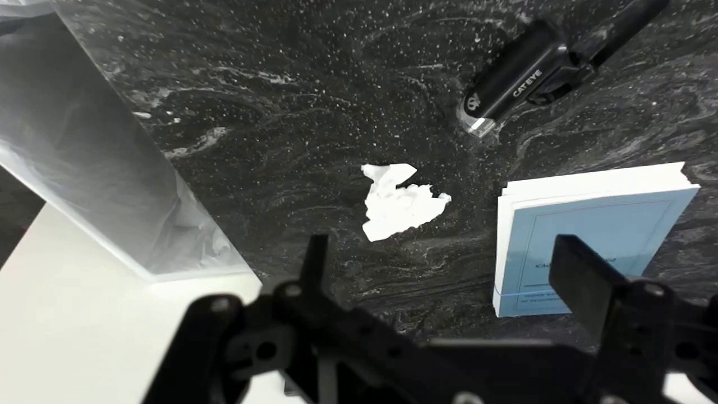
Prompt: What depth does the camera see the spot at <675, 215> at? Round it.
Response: 39 cm

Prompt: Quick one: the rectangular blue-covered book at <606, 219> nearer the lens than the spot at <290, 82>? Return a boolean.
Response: false

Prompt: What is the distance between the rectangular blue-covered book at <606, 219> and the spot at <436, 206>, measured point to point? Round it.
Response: 17 cm

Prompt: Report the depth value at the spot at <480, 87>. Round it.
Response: 29 cm

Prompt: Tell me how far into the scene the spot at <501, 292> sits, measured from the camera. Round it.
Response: 50 cm

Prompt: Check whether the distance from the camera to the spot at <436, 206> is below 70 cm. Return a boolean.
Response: true

